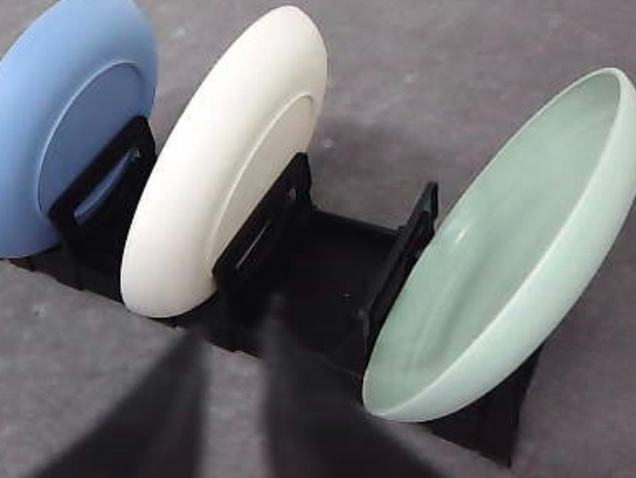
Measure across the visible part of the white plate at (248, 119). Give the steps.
Physical span ≈ 18.3 cm
Opposite edges: (129, 309), (313, 23)
Span in the image = √((313 - 129)² + (309 - 23)²) = 340 px
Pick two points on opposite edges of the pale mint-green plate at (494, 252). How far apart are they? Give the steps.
Physical span ≈ 16.8 cm
Opposite edges: (392, 417), (635, 93)
Span in the image = √((635 - 392)² + (417 - 93)²) = 405 px
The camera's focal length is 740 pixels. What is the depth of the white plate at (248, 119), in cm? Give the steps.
Distance = focal length × physical span / span in the image = 740 × 18.3 / 340 = 39.8 cm
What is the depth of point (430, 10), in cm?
69.0
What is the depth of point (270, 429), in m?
0.428
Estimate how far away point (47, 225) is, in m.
0.494
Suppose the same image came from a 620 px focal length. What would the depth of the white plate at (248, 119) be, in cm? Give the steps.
Distance = focal length × physical span / span in the image = 620 × 18.3 / 340 = 33.4 cm
